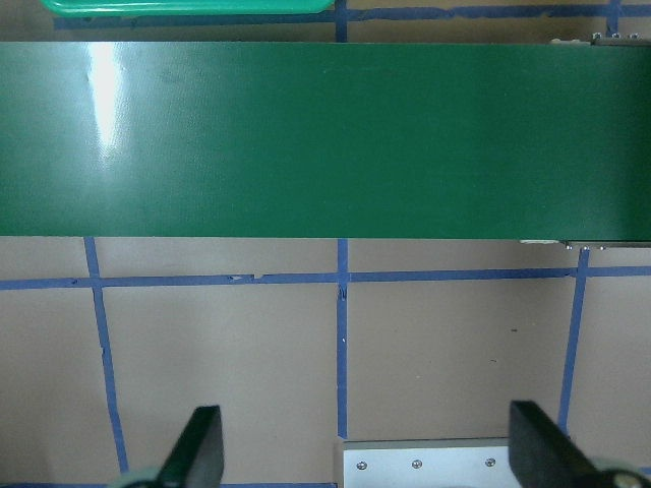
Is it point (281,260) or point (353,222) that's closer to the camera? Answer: Point (353,222).
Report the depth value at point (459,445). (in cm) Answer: 50.9 cm.
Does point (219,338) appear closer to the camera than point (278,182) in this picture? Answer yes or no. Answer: No.
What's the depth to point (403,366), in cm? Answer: 49.2 cm.
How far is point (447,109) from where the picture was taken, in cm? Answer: 35.9 cm.
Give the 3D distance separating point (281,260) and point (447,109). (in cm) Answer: 20.9 cm.
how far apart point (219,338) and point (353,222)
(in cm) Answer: 20.6 cm.
